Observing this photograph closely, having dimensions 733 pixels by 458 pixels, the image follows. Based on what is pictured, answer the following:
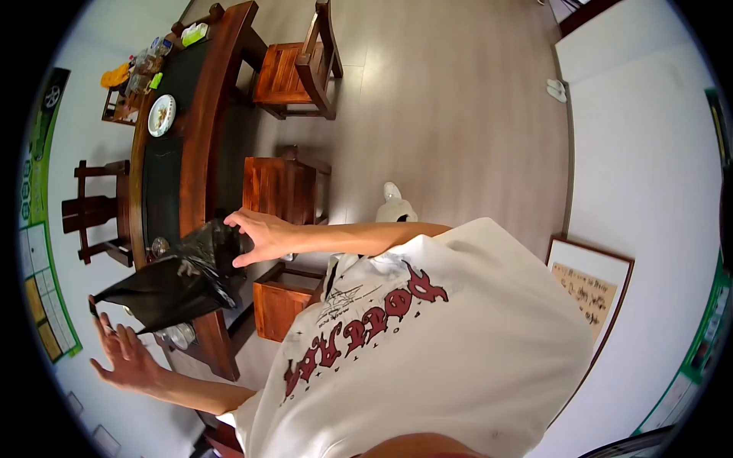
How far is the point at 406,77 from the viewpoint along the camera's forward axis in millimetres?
1513

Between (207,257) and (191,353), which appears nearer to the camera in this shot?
(207,257)

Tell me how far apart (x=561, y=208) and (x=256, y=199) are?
2356 millimetres

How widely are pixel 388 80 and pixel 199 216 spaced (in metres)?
1.490

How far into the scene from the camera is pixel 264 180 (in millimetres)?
1137

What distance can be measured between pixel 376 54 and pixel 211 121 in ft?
4.320

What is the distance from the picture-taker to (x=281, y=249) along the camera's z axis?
364 mm

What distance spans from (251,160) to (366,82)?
978 millimetres

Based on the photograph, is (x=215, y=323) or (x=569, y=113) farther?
(x=569, y=113)

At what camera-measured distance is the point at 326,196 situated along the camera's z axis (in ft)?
5.197

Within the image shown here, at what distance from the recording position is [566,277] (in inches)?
56.01

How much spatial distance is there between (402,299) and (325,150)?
145.8 centimetres

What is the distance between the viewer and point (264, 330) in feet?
4.167

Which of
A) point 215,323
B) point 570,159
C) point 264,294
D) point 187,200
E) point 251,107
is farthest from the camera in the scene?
point 570,159

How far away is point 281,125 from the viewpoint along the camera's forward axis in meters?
1.491

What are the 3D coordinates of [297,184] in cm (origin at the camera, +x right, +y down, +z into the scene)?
(-40.8, -17.1, 110.6)

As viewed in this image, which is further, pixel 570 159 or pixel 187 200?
pixel 570 159

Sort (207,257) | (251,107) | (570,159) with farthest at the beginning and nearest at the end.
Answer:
1. (570,159)
2. (251,107)
3. (207,257)

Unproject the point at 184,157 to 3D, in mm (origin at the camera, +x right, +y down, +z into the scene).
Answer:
(-948, -298, 817)

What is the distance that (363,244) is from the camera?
14.62 inches

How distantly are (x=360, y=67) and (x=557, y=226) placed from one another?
213.7 centimetres

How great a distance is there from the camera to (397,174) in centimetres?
156.7

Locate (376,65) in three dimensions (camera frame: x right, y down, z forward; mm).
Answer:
(-28, -1148, 1492)
